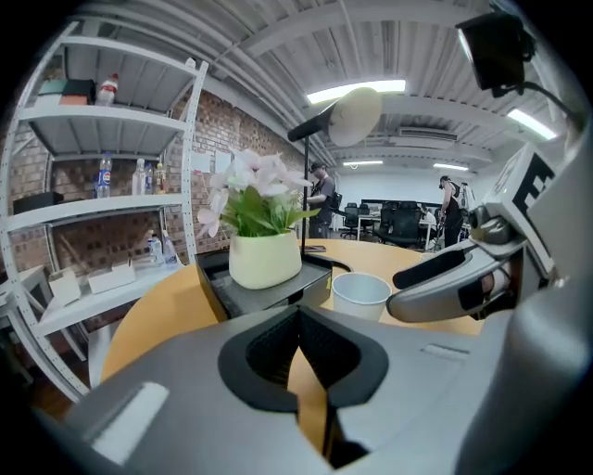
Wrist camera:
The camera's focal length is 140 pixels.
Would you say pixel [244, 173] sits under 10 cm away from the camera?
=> no
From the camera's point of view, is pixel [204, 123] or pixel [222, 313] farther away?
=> pixel [204, 123]
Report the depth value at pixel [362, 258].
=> 49.0 cm
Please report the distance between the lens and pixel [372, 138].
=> 266.4 cm
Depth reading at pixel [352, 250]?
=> 58.6 cm
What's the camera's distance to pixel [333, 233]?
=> 492.1 cm
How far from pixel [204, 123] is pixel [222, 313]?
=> 180.7 cm
